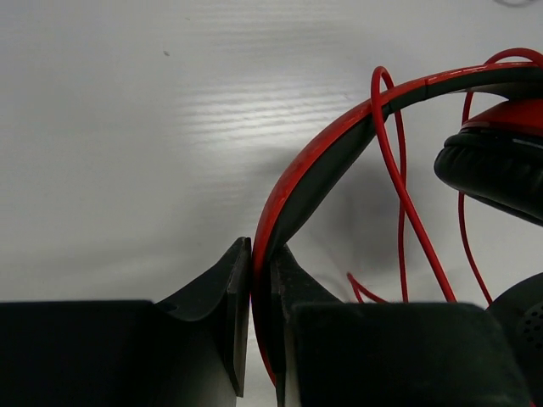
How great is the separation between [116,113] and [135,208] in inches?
2.13

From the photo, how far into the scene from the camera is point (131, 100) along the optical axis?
18.6 centimetres

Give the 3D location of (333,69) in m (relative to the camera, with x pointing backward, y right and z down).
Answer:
(-0.217, 0.039, -0.092)

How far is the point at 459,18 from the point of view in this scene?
0.793 ft

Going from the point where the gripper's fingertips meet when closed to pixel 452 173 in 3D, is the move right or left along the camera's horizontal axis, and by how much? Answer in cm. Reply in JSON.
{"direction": "right", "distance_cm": 7.7}

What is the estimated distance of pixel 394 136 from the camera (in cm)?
23.3

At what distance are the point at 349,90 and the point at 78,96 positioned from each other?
0.536ft

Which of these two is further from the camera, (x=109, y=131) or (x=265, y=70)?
(x=265, y=70)

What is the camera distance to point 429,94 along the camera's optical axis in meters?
0.112

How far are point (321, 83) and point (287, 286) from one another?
16.5 cm

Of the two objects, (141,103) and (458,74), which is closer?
(458,74)

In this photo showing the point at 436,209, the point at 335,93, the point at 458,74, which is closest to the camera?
the point at 458,74

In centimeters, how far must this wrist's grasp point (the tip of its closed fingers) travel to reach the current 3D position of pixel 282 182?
4.3

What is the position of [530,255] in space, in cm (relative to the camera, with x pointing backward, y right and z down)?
(-27.4, 21.4, 4.0)

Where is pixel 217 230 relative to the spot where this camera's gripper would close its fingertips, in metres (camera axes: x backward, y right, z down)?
(-0.054, -0.029, -0.003)

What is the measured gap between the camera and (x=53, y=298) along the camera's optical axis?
0.181 meters

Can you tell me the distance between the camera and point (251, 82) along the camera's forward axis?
0.204 m

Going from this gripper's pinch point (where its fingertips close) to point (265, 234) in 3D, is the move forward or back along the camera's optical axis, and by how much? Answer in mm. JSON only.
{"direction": "back", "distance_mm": 36}

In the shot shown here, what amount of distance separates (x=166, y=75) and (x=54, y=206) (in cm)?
9.5

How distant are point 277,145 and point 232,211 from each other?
0.051m

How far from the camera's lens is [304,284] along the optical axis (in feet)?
0.298

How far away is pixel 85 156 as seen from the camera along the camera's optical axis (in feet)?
0.594

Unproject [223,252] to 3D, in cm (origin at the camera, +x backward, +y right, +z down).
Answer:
(-20.5, -3.1, 2.7)

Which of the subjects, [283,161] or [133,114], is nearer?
[133,114]

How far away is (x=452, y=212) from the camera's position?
9.86 inches

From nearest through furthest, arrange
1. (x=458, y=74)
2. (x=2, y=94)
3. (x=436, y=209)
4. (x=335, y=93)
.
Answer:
(x=458, y=74) < (x=2, y=94) < (x=335, y=93) < (x=436, y=209)

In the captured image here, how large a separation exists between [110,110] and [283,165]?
105mm
